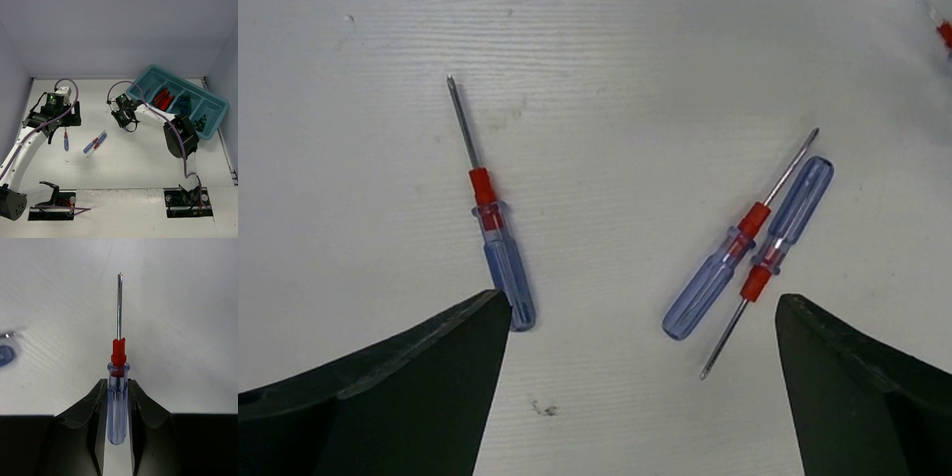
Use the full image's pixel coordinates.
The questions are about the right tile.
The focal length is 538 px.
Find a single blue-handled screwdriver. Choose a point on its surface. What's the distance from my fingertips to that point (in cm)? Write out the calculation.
Where the fingertips would meet: at (641, 304), depth ≈ 14.9 cm
Single blue-handled screwdriver: at (496, 248), depth ≈ 32.0 cm
Ahead = object depth − fingertip depth = 32.0 − 14.9 = 17.1 cm
Right of the fingertips ≈ -9.3 cm
Down from the fingertips ≈ -1.4 cm
Straight-line distance = √(ahead² + right² + down²) = √(17.1² + (-9.3)² + (-1.4)²) = 19.5 cm
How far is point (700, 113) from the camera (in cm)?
33.9
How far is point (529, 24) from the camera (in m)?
0.320
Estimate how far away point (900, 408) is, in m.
0.074
